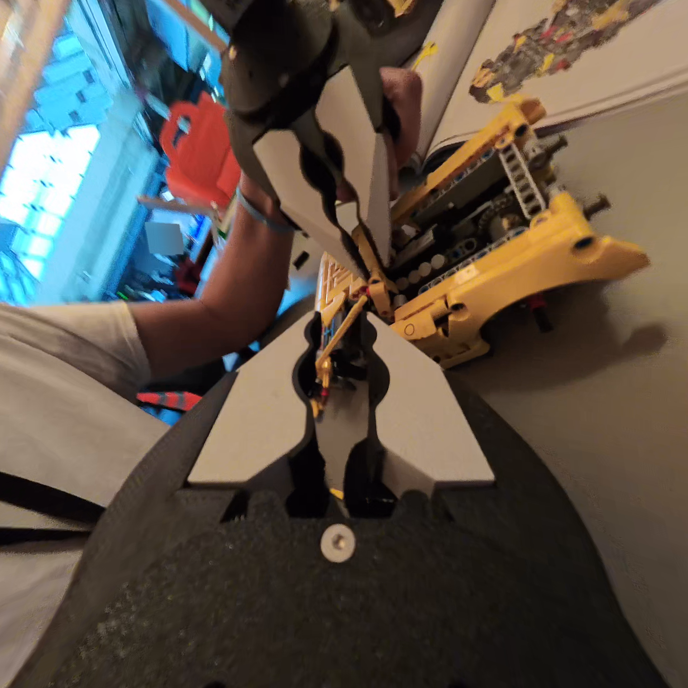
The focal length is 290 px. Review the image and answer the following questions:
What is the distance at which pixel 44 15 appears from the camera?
131.29 inches

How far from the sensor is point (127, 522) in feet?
0.184

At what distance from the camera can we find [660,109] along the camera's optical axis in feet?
0.448

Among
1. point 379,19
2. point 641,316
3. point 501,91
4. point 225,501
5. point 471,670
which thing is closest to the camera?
point 471,670

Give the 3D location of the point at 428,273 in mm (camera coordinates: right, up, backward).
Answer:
(47, 39, -161)

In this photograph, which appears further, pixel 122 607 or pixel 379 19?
pixel 379 19

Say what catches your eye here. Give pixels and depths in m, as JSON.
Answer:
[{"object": "rod", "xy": [340, 331], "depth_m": 0.164}]

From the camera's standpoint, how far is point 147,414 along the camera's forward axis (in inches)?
12.98

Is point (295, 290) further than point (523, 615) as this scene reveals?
Yes

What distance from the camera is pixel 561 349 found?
0.132 m

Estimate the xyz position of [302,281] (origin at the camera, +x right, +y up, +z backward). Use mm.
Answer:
(-60, 92, -423)

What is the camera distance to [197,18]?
3789 millimetres

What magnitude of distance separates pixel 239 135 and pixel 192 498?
0.193 meters

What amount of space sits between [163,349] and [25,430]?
0.148 metres

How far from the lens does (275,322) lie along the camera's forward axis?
0.448 meters

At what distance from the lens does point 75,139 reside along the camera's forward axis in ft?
14.748

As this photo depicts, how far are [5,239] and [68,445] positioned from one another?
212.34 inches

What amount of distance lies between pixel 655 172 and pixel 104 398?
1.445ft
